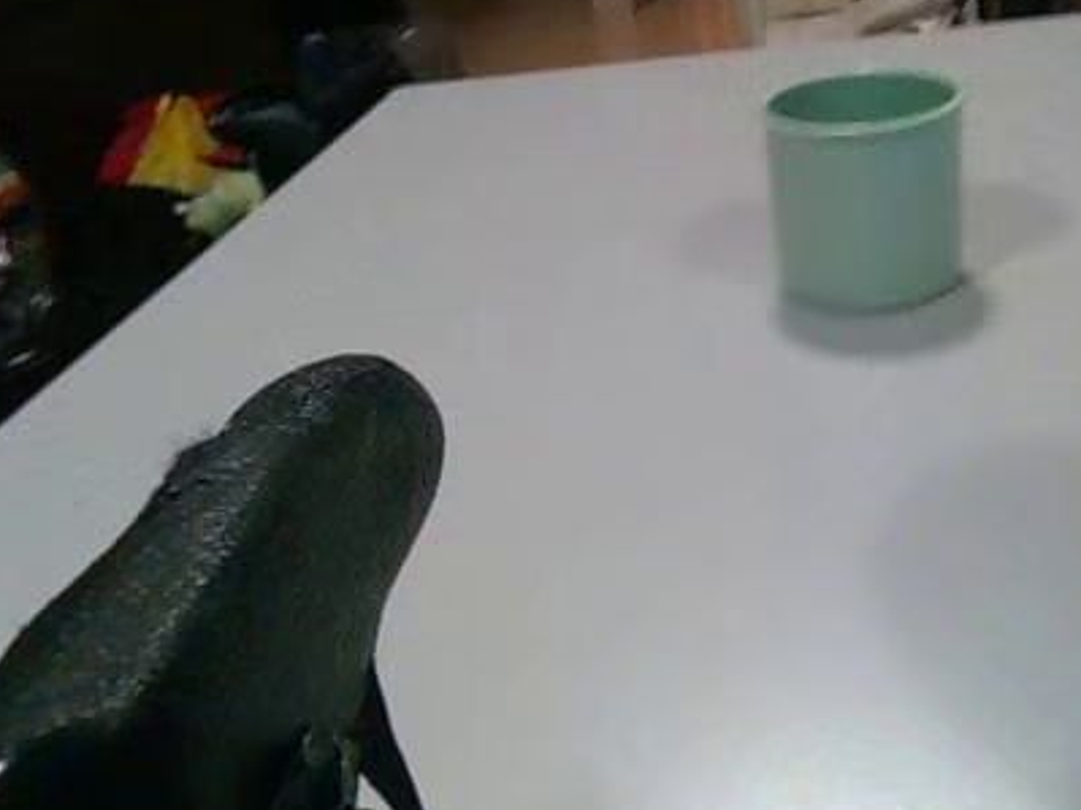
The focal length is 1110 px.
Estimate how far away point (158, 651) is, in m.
0.060
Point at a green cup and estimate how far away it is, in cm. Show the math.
Position in the image: (862, 144)
Endpoints: (773, 190), (957, 190)
Span in pixels = 957 - 773 = 184 px
Physical span ≈ 7.0 cm
Depth = focal length * physical span / span in pixels = 1110 * 7.0 / 184 = 42.2 cm
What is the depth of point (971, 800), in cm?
23.4
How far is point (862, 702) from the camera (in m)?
0.263
